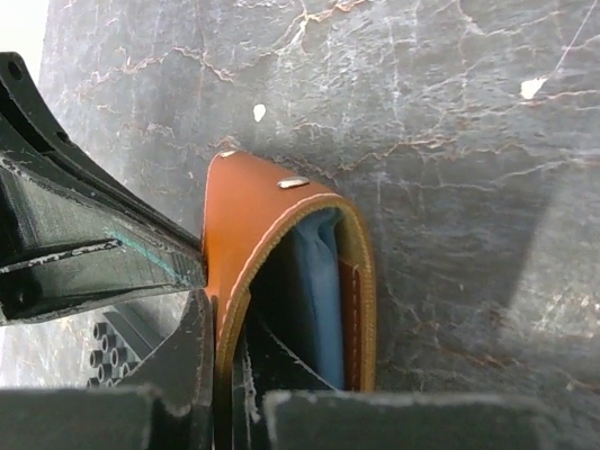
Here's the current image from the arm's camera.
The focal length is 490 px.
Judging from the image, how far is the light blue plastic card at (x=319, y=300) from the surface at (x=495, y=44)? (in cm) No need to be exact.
~7 cm.
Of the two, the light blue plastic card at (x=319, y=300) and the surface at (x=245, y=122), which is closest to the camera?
The light blue plastic card at (x=319, y=300).
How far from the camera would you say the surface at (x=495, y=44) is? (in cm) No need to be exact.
~12 cm.
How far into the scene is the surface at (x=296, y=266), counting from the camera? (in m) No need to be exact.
~0.11 m.
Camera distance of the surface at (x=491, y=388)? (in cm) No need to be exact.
~11 cm.
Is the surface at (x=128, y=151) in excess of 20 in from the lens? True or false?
False.
